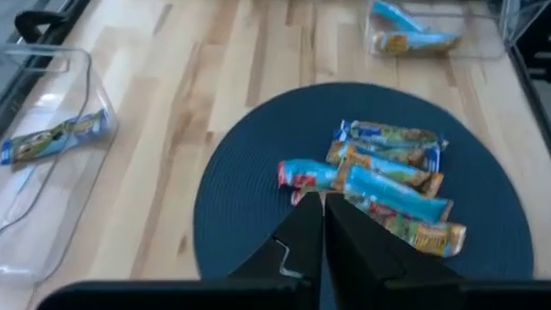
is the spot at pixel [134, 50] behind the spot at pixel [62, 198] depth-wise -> Yes.
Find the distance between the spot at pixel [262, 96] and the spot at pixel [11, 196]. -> Approx. 33.1 cm.
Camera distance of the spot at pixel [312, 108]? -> Approx. 47.5 cm.
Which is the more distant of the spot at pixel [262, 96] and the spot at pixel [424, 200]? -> The spot at pixel [262, 96].
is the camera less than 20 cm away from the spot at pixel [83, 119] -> No.
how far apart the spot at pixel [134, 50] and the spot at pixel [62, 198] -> Approx. 25.9 cm.
